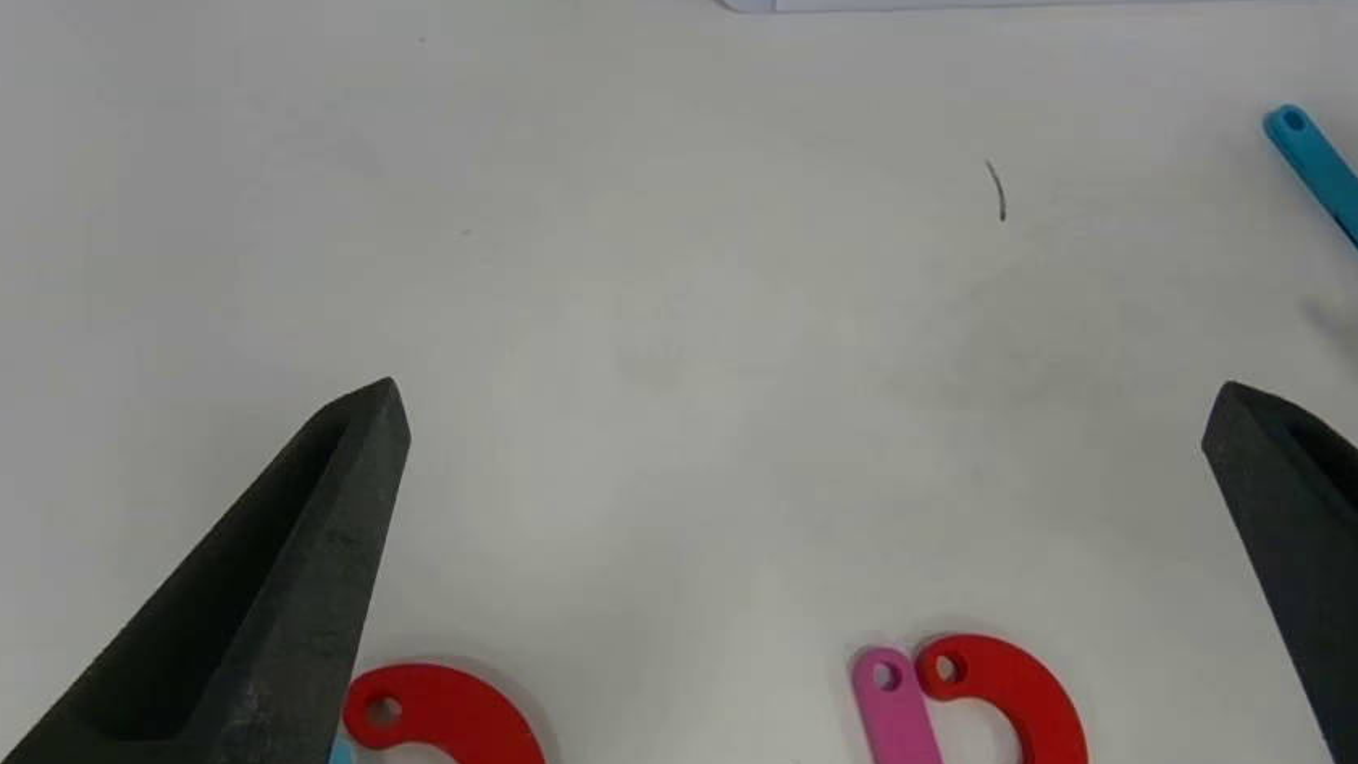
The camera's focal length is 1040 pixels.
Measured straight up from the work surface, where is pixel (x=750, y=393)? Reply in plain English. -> It's 0.000 m up.
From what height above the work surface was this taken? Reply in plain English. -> It's 0.296 m up.
